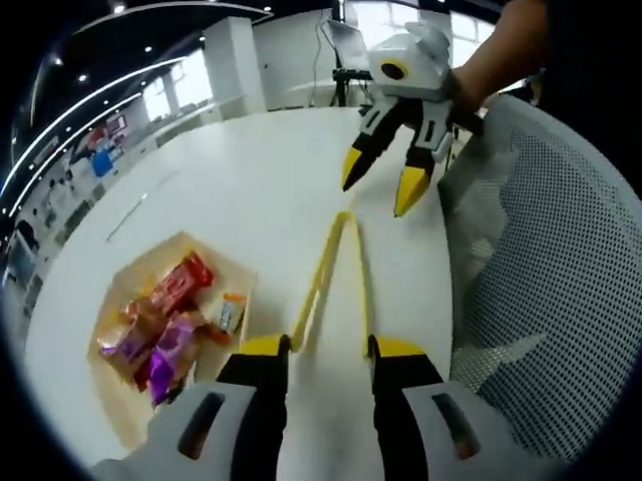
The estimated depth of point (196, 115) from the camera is 201.9 centimeters.
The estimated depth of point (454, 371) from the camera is 11.2 centimeters.
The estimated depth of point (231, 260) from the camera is 15.3 centimeters.
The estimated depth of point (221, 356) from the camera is 12.5 centimeters.
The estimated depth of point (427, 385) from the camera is 6.1 centimeters.
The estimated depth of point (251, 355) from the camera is 8.1 centimeters.
